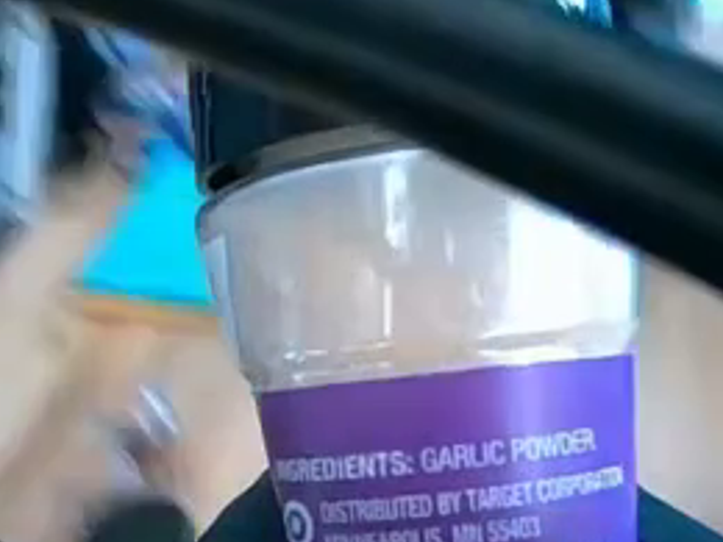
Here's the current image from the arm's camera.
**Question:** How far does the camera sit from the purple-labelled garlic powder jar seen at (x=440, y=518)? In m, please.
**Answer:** 0.071

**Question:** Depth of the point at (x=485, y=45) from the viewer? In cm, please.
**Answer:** 4.7

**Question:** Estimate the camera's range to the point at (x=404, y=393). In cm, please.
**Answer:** 7.2

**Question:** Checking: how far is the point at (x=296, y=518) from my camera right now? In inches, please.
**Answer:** 3.0

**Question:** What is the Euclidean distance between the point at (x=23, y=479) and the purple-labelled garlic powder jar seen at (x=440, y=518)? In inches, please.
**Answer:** 18.2

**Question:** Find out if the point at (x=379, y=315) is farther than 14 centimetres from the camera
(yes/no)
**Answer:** No

